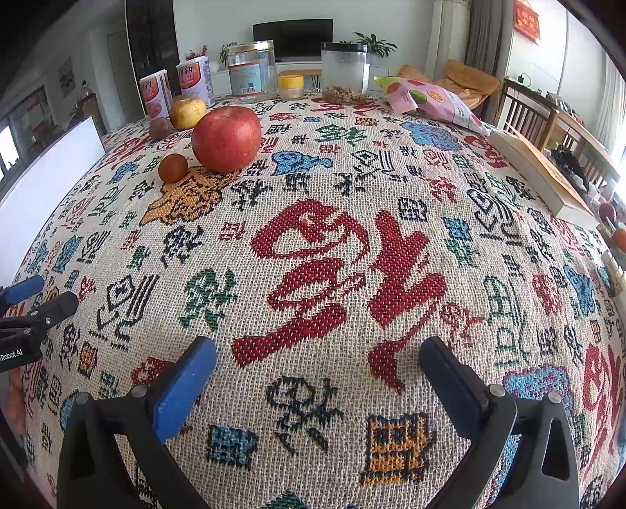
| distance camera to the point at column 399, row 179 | 0.17 m |
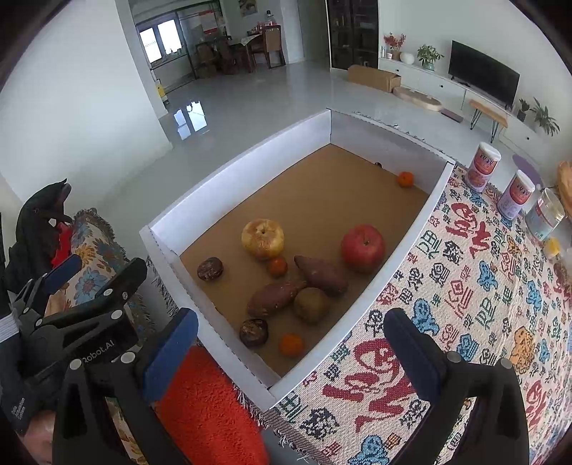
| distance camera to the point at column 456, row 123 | 1.53 m |
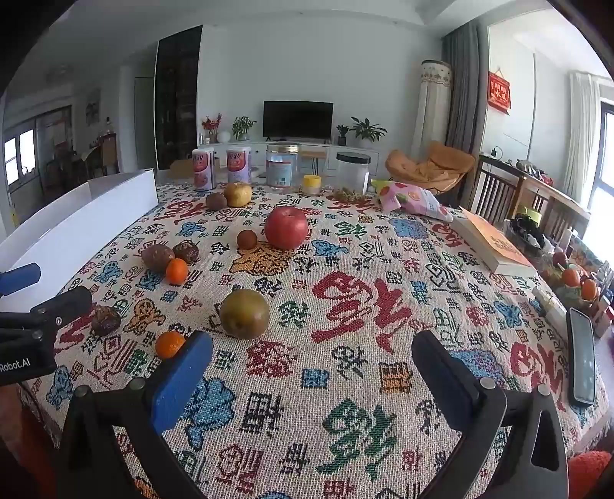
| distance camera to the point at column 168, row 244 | 0.35 m |
